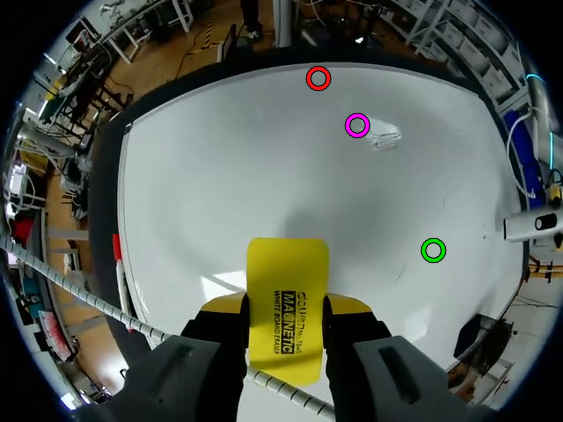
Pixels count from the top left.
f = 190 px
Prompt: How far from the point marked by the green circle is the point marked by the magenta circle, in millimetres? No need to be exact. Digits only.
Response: 187

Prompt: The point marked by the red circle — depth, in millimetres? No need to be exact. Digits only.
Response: 206

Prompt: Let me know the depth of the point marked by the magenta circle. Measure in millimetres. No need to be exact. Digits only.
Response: 197

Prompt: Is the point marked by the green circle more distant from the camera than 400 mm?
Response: no

